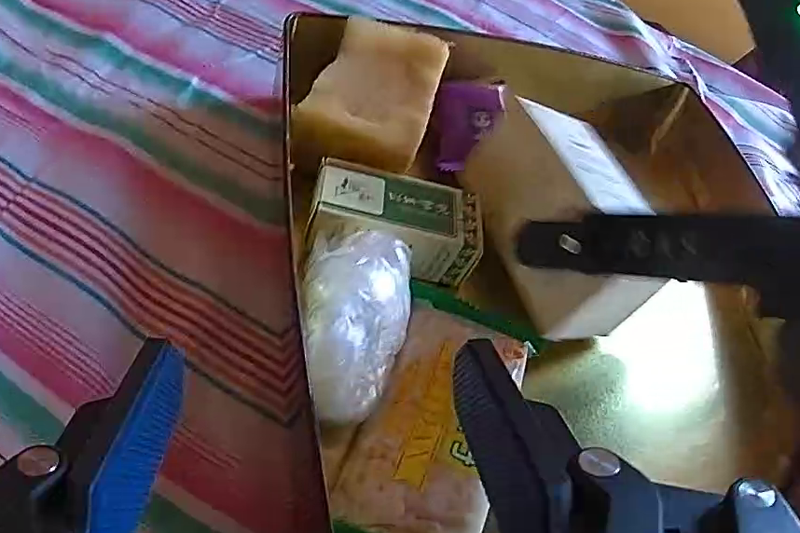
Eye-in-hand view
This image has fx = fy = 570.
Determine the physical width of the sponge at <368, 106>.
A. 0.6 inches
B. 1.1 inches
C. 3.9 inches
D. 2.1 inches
D.
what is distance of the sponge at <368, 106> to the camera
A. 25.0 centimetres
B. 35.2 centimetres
A.
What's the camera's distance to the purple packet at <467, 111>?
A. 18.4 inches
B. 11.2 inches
B.
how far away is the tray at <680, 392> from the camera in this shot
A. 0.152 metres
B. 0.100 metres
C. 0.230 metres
C.
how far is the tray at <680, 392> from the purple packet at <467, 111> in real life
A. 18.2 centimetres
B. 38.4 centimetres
A.
